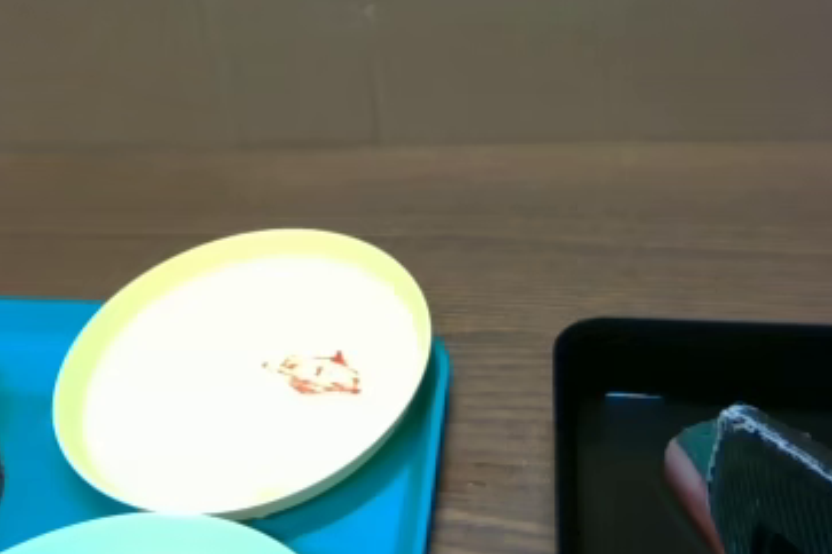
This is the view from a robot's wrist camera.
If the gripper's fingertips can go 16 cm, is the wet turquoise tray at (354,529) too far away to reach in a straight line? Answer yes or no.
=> yes
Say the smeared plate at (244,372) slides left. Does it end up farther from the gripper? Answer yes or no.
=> yes
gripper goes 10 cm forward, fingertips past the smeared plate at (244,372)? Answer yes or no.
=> no
